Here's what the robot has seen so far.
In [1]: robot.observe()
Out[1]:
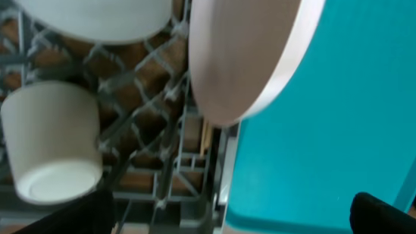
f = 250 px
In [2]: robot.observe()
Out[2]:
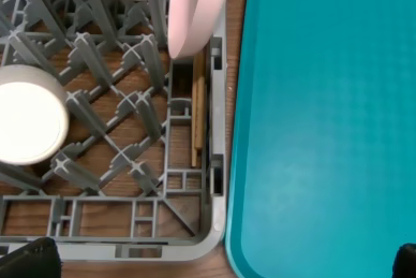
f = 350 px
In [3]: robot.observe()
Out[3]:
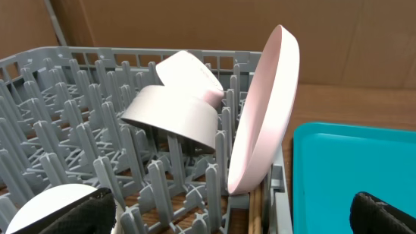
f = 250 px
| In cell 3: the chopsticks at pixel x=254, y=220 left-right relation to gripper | Right |
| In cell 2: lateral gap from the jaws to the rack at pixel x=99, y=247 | 80 millimetres to the left |
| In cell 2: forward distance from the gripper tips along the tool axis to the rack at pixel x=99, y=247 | 93 millimetres |
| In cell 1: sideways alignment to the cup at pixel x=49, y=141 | 139 millimetres to the left |
